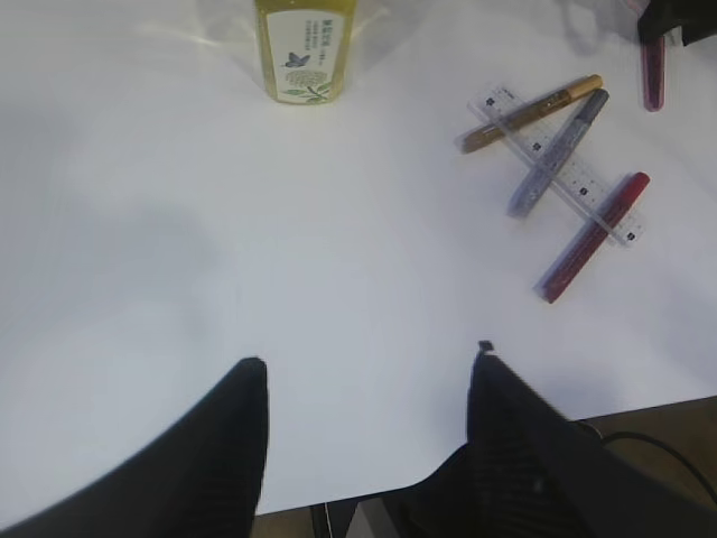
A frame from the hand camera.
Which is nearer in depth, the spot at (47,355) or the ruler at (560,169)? the spot at (47,355)
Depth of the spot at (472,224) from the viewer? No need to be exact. 43 cm
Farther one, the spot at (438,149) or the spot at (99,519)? the spot at (438,149)
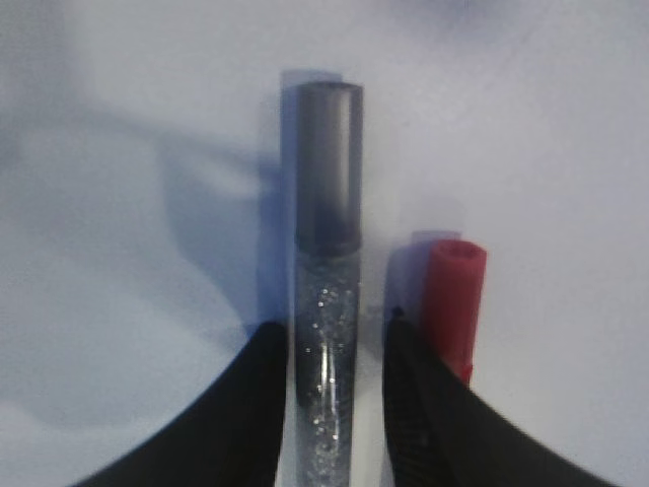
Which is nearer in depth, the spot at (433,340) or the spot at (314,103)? the spot at (314,103)
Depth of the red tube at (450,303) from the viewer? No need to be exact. 11 cm
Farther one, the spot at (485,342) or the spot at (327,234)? the spot at (485,342)
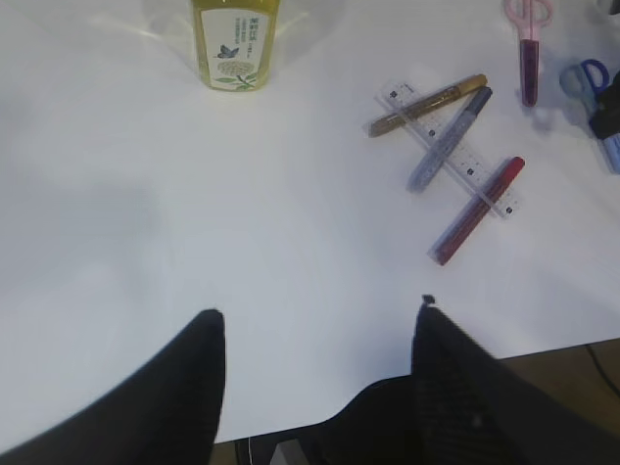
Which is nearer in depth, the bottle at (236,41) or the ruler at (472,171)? the bottle
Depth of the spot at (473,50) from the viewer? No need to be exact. 47 cm
